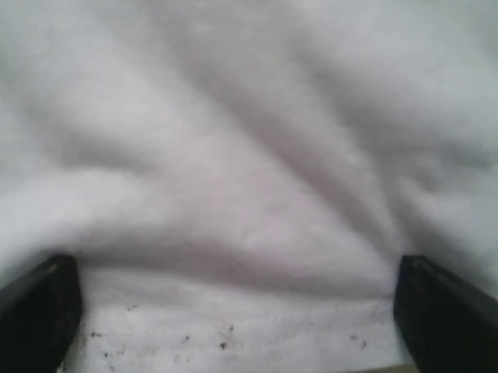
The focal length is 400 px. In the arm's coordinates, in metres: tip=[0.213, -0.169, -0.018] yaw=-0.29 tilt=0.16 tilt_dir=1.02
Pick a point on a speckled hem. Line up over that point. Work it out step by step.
Speckled hem: pixel (236, 334)
Going straight down, the gripper lands at: (240, 285)
Error right in the picture ≈ -0.001 m
Error up in the picture ≈ -0.013 m
Picture right, in the arm's axes = (cos(yaw), sin(yaw)) = (cos(-0.29), sin(-0.29)) = (0.958, -0.286)
Picture up, in the arm's axes = (-sin(yaw), cos(yaw)) = (0.286, 0.958)
Move = error right · picture right + error up · picture up = -0.001 · (0.958, -0.286) + (-0.013) · (0.286, 0.958) = (-0.005, -0.012) m
New position = tip + move = (0.213, -0.169) + (-0.005, -0.012) = (0.208, -0.181) m
Distance to move = √((-0.005)² + (-0.012)²) = 0.013 m
Lined up before moving (within 0.02 m)? 0.013 < 0.02, so yes
